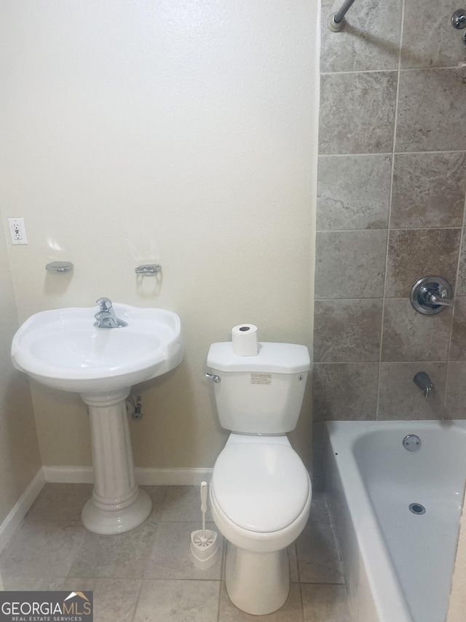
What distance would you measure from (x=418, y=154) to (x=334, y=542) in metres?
1.50

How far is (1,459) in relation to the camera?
183cm

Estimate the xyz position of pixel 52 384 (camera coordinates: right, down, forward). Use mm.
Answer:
(-590, 240, 1511)

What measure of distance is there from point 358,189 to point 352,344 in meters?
0.60

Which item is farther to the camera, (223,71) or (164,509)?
(164,509)

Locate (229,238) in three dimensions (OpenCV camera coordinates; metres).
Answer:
(-0.01, -0.29, 1.83)

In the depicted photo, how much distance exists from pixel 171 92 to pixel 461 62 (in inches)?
39.9

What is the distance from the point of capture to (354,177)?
5.56ft

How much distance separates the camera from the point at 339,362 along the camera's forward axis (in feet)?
6.21

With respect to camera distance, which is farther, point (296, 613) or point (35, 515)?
point (35, 515)

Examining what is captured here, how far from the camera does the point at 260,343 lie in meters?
1.90

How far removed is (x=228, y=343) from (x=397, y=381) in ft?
2.33

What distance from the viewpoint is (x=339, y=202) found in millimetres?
1719

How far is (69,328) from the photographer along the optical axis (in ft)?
6.13

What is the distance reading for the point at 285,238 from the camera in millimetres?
1817

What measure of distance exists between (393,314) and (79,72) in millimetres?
1499

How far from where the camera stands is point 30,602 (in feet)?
5.07

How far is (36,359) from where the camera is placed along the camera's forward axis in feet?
5.11

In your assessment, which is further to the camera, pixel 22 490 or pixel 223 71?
pixel 22 490

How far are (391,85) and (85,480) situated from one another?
6.85 ft

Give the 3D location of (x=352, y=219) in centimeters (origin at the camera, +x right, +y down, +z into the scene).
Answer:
(45, -34, 173)
